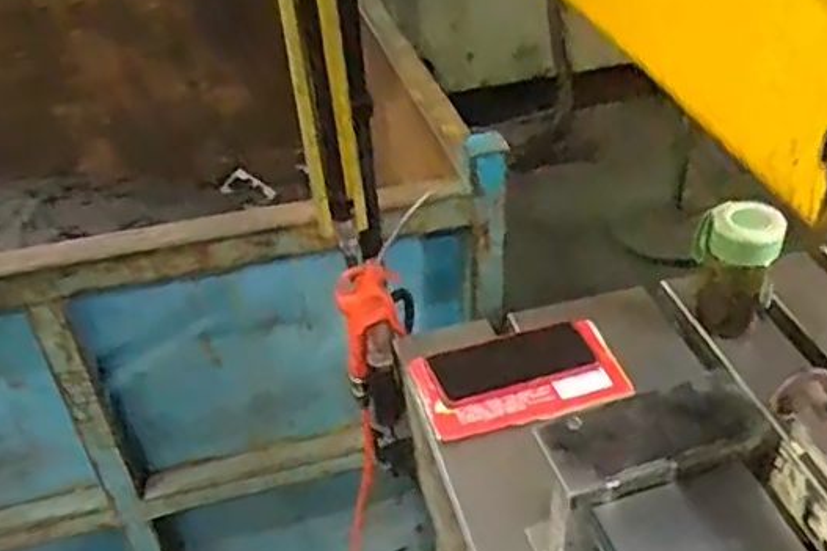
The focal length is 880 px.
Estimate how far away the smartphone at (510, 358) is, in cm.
86.2
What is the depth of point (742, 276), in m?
0.84
